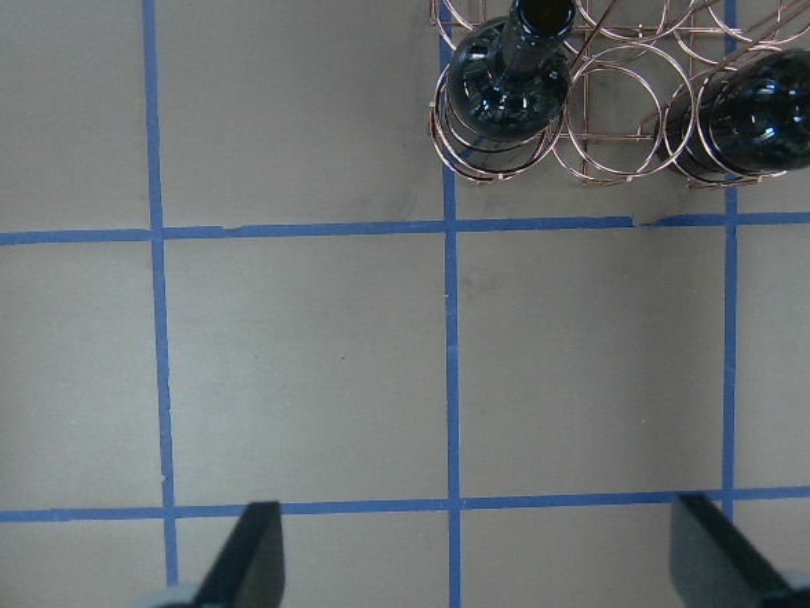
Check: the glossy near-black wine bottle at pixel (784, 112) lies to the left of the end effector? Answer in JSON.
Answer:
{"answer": false}
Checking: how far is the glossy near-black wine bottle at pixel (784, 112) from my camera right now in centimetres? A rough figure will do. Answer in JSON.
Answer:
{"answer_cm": 36}
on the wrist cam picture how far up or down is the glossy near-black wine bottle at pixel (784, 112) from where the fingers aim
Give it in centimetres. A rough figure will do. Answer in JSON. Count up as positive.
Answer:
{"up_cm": 13}
